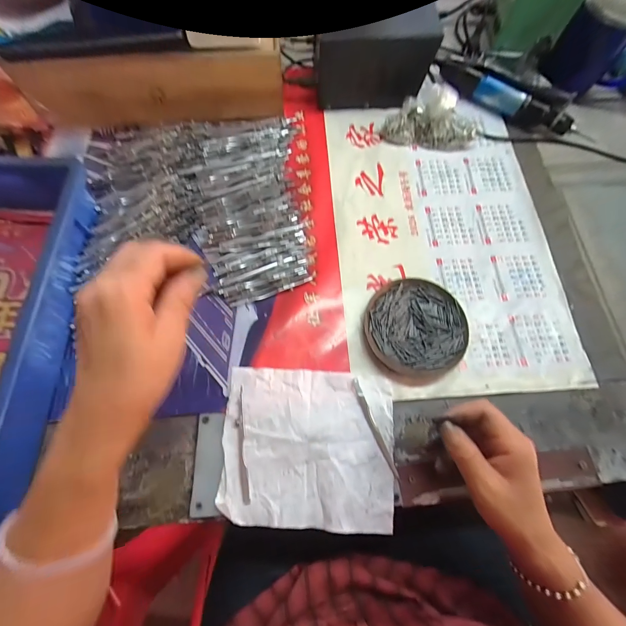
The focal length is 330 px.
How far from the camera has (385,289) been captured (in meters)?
0.397

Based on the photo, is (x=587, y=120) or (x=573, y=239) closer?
(x=573, y=239)

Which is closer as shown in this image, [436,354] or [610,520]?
[436,354]

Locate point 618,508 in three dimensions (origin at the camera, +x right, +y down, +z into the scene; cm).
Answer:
(74.9, 48.0, 80.3)

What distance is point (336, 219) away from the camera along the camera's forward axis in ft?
1.457

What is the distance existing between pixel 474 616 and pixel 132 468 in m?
0.388

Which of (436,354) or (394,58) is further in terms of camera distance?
(394,58)

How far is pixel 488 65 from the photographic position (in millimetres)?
499

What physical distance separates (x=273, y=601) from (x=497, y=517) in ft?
0.828

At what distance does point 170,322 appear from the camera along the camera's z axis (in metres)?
0.219

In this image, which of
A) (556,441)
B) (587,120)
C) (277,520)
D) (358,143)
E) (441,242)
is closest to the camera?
(277,520)

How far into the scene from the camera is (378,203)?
0.460m

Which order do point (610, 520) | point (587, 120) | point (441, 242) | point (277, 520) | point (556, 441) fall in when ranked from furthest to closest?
point (610, 520) → point (587, 120) → point (441, 242) → point (556, 441) → point (277, 520)

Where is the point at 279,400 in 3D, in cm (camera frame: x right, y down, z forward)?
(-3.6, 9.4, 35.2)

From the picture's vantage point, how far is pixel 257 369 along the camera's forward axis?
1.206ft

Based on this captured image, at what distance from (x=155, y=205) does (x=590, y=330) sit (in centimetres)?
55.5

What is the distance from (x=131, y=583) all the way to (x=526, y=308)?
0.646 meters

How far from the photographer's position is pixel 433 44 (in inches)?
17.20

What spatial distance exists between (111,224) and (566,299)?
0.573m

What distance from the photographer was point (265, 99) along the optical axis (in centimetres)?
45.5

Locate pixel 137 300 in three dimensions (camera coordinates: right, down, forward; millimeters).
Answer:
(-105, -8, 196)

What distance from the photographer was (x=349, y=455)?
1.072 feet

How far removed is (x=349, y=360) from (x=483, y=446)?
15.5 cm
